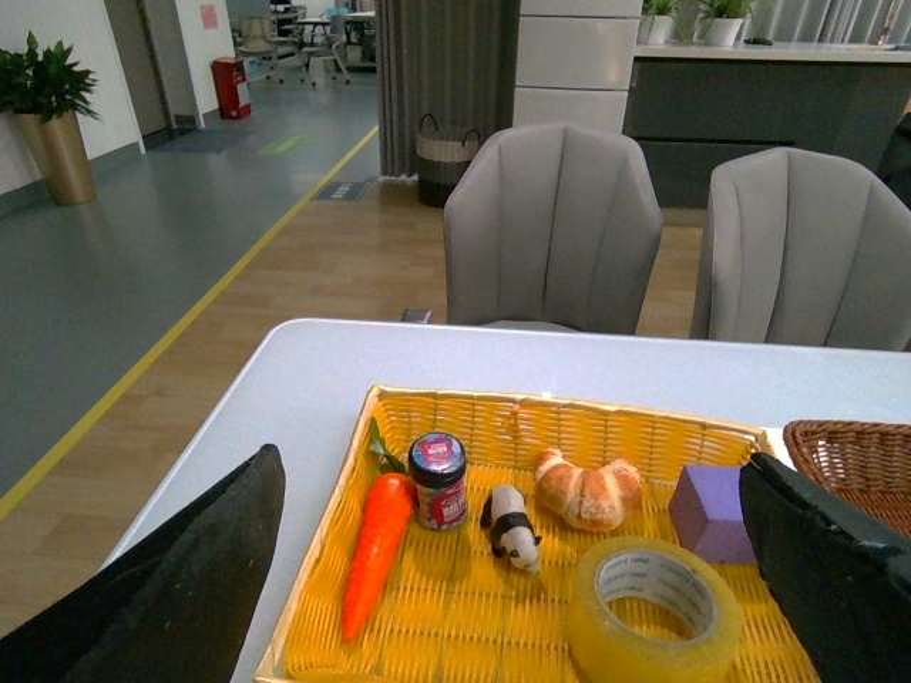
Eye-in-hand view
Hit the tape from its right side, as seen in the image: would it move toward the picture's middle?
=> Yes.
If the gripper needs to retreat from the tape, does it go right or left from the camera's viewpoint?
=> Left.
